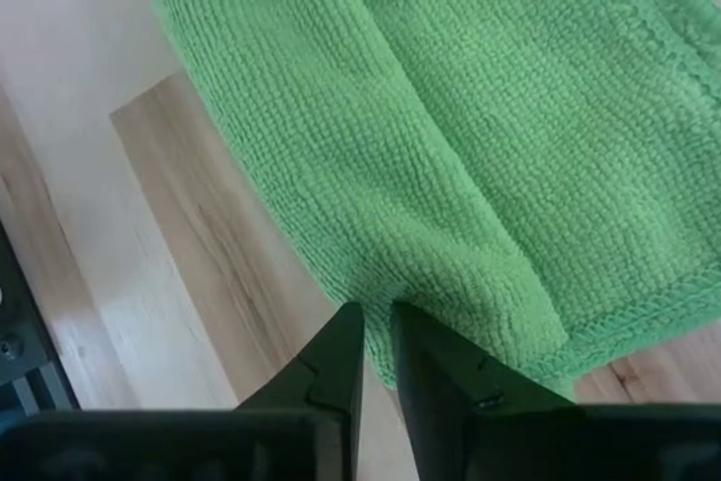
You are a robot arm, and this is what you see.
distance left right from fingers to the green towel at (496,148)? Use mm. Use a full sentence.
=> Measured left/right from the fingertips, the green towel sits 29 mm right.
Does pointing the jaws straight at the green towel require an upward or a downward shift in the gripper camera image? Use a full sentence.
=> To aim directly at the green towel, the end effector must shift, in its own camera frame, up.
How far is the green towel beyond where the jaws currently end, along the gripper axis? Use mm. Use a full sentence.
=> Along the tool axis, the green towel sits beyond the tool tip by 14 mm.
